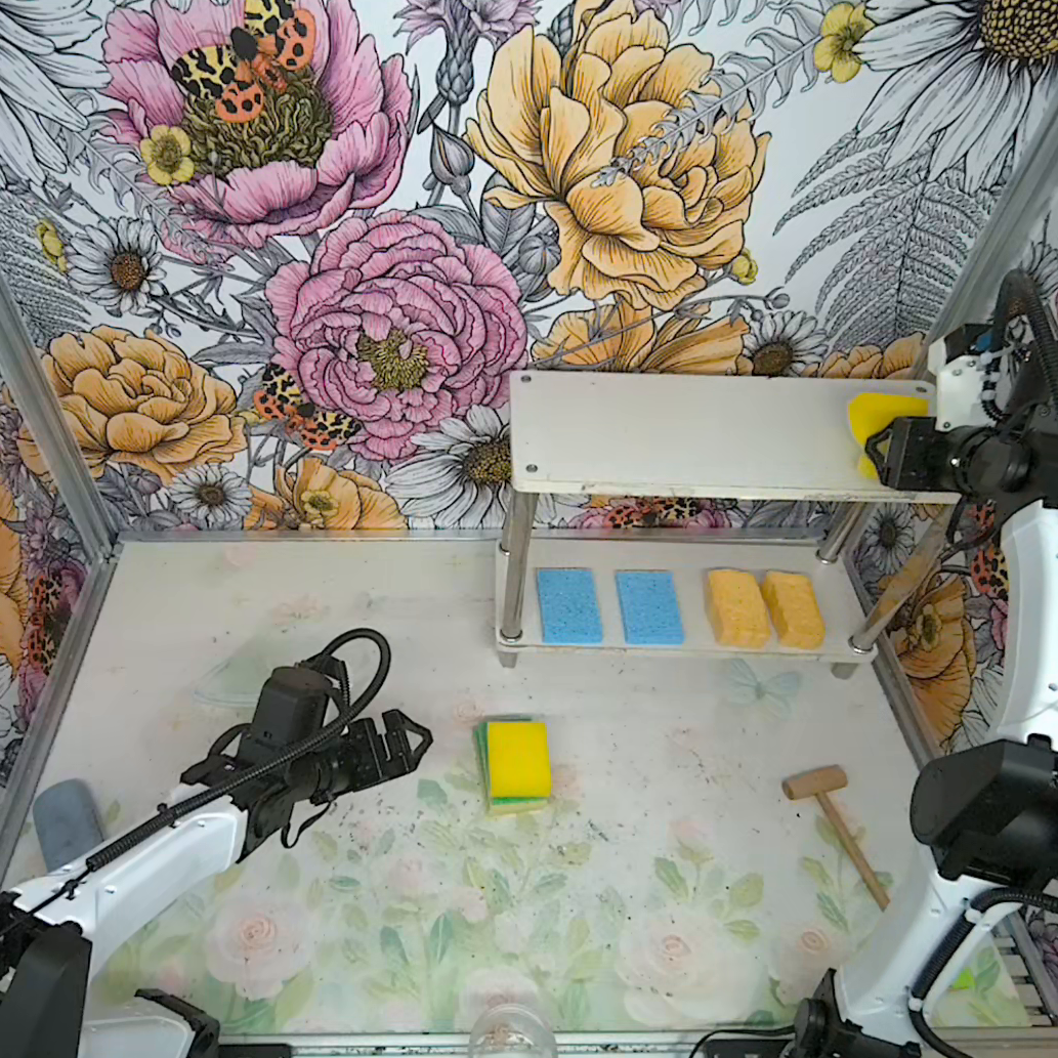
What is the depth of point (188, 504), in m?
1.249
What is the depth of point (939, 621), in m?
1.062
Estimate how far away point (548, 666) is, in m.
1.085
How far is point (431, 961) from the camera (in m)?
0.831
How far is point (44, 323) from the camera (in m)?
1.009
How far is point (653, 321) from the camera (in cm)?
101.8
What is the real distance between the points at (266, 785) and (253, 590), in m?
0.589
